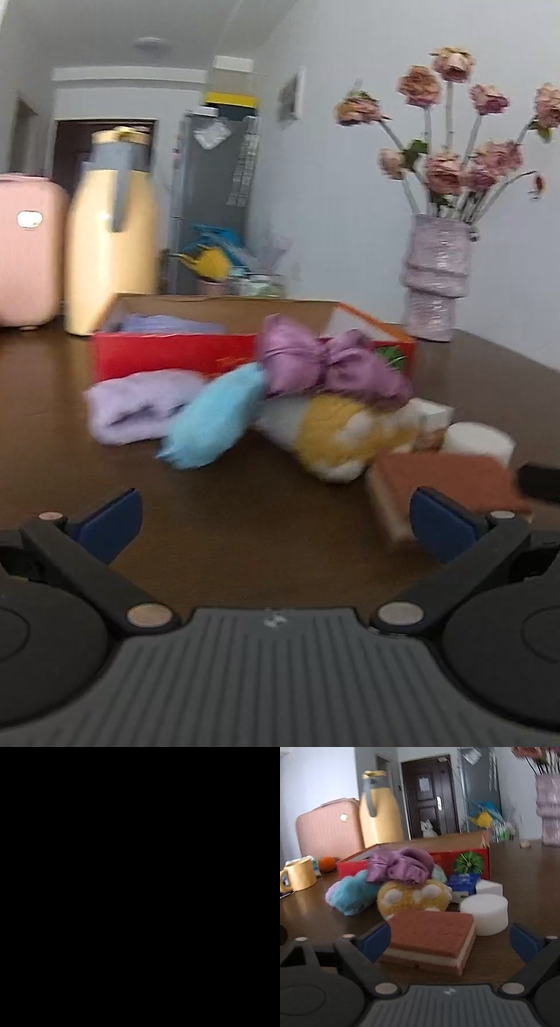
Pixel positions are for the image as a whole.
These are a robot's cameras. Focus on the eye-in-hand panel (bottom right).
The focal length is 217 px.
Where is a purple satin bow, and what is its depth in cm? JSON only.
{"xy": [401, 866], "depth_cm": 27.3}
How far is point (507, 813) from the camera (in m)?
2.582
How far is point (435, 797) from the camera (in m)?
4.546
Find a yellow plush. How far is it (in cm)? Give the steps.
Pixel: (411, 897)
Endpoints: (376, 902), (450, 891)
Span in pixels = √((450 - 376)² + (902 - 891)²) = 75 px
Actual span ≈ 9.9 cm
Depth = focal length × actual span / span in pixels = 217 × 9.9 / 75 = 28.6 cm
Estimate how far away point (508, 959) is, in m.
0.195
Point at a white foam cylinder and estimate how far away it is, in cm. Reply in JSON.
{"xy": [485, 911], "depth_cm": 23.4}
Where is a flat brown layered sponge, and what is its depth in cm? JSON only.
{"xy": [431, 936], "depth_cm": 20.1}
